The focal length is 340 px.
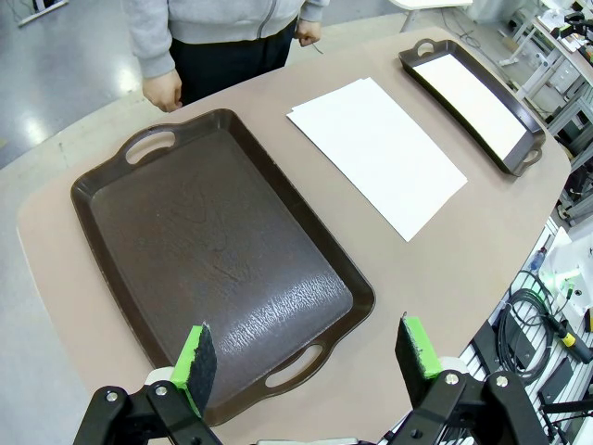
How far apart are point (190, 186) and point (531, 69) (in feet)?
13.179

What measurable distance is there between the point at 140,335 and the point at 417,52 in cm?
83.1

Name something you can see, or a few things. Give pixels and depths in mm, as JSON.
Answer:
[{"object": "brown tray", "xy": [214, 251], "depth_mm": 441}]

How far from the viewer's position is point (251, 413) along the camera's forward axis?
37.3 cm

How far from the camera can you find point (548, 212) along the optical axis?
62.0 centimetres

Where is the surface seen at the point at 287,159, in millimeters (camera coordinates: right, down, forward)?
(-11, -106, 529)

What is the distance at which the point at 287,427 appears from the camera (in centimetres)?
37.2

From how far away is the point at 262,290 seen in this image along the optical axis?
0.434m

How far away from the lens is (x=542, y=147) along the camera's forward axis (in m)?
0.716

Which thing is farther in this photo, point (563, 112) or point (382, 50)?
point (563, 112)

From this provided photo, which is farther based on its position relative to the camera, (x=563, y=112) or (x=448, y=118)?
(x=563, y=112)

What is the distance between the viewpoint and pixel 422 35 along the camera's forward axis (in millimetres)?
787

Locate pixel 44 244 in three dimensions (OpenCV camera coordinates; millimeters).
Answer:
(-368, 26, 398)

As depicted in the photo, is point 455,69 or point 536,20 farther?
point 536,20

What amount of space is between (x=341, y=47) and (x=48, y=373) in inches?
99.39

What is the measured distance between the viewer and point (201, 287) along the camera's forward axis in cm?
41.9

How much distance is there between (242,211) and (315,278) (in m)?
0.139

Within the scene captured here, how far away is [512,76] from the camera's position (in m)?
2.563
